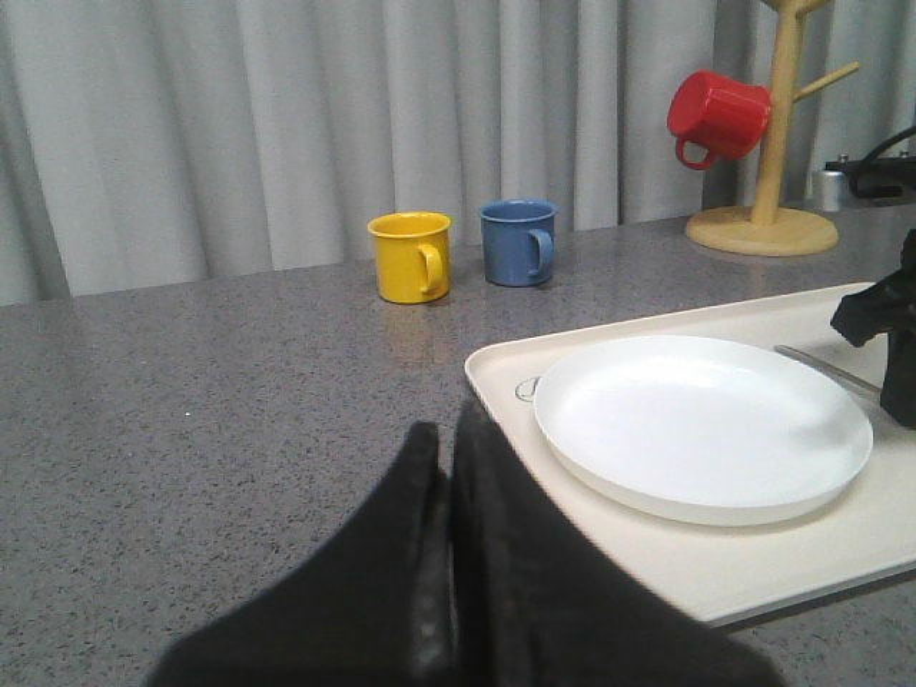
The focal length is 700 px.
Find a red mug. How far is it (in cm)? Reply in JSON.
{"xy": [720, 113], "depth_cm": 67.1}
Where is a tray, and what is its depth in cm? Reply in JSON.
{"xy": [726, 576], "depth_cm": 31.4}
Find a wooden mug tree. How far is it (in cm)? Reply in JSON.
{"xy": [762, 229], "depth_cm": 75.1}
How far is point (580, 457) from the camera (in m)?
0.400
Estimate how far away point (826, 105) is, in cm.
84.5
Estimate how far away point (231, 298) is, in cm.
68.3
